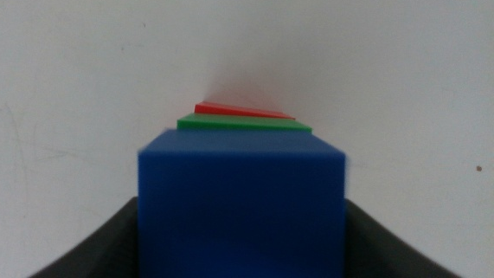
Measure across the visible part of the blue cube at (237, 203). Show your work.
True span ≈ 5.2 cm
Edge pixels: (138, 203), (343, 203)
Span in pixels = 343 - 138 = 205 px
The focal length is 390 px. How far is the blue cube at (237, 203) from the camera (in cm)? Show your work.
Distance from the camera = focal length · true span / span in pixels = 390 · 5.2 / 205 = 9.9 cm
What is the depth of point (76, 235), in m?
0.241
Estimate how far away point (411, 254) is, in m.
0.085
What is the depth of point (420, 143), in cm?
23.9
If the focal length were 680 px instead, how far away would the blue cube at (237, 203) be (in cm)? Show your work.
Distance from the camera = focal length · true span / span in pixels = 680 · 5.2 / 205 = 17.2 cm
